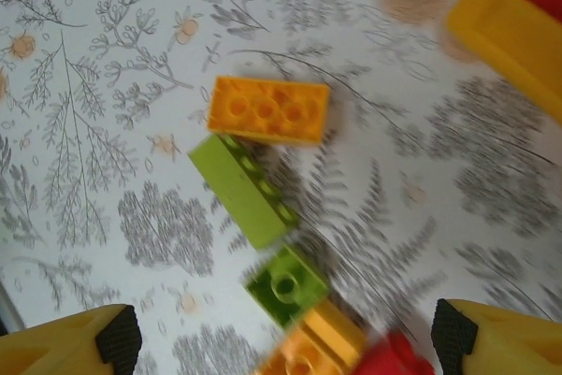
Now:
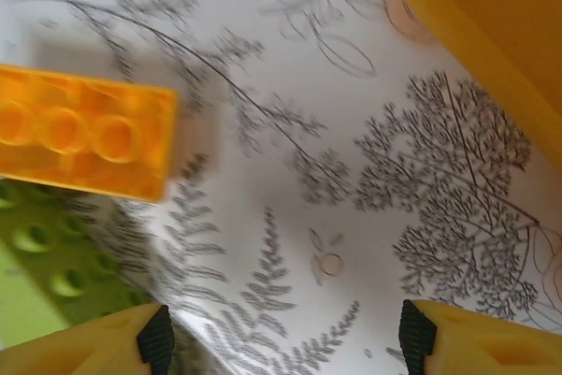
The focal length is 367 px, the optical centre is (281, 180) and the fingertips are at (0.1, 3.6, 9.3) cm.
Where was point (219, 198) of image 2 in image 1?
[344, 155]
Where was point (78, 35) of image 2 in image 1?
[264, 68]
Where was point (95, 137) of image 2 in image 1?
[282, 112]
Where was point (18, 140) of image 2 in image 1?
[242, 115]
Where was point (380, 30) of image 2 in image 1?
[439, 56]
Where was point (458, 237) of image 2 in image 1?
[500, 175]
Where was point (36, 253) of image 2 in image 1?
[252, 171]
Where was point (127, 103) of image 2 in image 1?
[299, 96]
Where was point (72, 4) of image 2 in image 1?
[263, 53]
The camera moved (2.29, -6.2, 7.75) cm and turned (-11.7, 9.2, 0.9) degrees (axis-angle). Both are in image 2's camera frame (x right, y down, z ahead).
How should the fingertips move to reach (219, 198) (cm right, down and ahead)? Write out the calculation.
Same point in image 1: (344, 155)
Lens distortion: small
With the camera's turn undone = (344, 155) rotated by (11.7, -9.2, -0.9) degrees = (284, 78)
Disparity in y = 78 - 198 = -120 px
Pixels from centre = 78 - 180 = -102 px
Depth = (focal length * move down - pixels from centre * move ahead) / disparity = (367 * (-6.2) - (-102) * 7.75) / (-120) = (-2275.4 - (-790.5)) / (-120) = -1484.9 / (-120) = 12.4 cm
Right of the camera = (x - centre x) * depth / focal length = (219 - 281) * 12.4 / 367 = -2.1 cm
Down from the camera = (y - centre y) * depth / focal length = (198 - 180) * 12.4 / 367 = 0.6 cm
From the fingertips = (right, down, depth) - fingertips = (-2.1, 0.6, 12.4) - (0.1, 3.6, 9.3) = (-2.2, -3.0, 3.1) cm
Between the fingers? no
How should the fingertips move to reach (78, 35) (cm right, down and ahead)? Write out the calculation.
Same point in image 1: (264, 68)
Lens distortion: small
With the camera's turn undone = (264, 68) rotated by (11.7, -9.2, -0.9) degrees = (197, -24)
Disparity in x = 197 - 78 = 119 px
Pixels from centre = 197 - 281 = -84 px
Depth = (focal length * move right - pixels from centre * move ahead) / disparity = (367 * 2.29 - (-84) * 7.75) / 119 = (840.43 - (-651)) / 119 = 1491.43 / 119 = 12.5 cm
Right of the camera = (x - centre x) * depth / focal length = (78 - 281) * 12.5 / 367 = -6.9 cm
Down from the camera = (y - centre y) * depth / focal length = (35 - 180) * 12.5 / 367 = -4.9 cm
From the fingertips = (right, down, depth) - fingertips = (-6.9, -4.9, 12.5) - (0.1, 3.6, 9.3) = (-7.0, -8.5, 3.2) cm
Between the fingers? no
